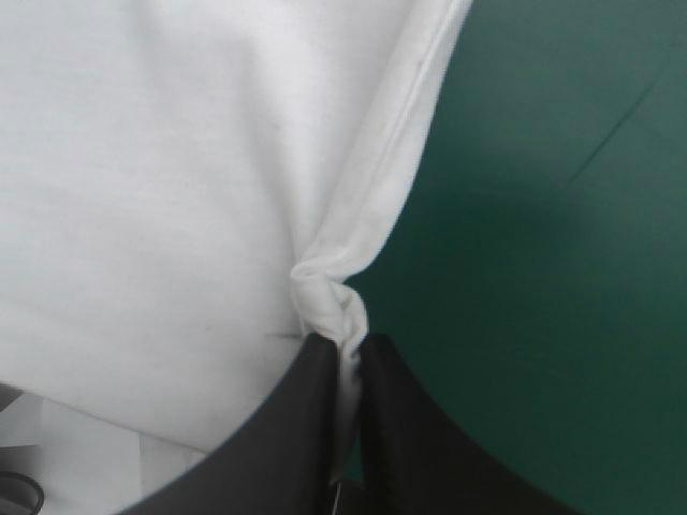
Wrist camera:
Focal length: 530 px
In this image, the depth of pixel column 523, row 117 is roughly 14 cm.
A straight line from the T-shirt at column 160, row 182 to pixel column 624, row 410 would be 15 cm long.
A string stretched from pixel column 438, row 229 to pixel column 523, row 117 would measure 4 cm.
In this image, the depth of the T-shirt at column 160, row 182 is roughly 14 cm.
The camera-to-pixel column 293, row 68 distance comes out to 13 cm.
